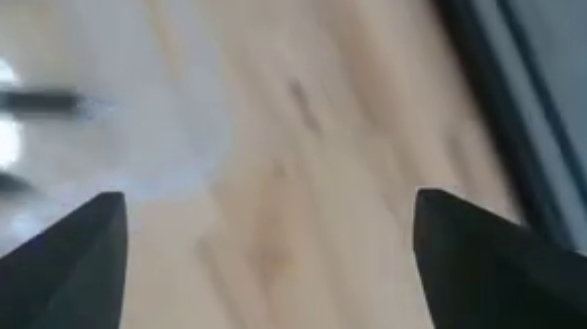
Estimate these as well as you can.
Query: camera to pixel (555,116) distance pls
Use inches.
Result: It's 80.8 in away.
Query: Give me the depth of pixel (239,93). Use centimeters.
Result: It's about 36.5 cm away.
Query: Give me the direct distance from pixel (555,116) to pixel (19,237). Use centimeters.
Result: Best guess: 198.9 cm.
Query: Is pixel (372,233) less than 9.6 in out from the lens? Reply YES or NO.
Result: NO
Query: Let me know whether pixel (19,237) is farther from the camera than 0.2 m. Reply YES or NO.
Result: YES
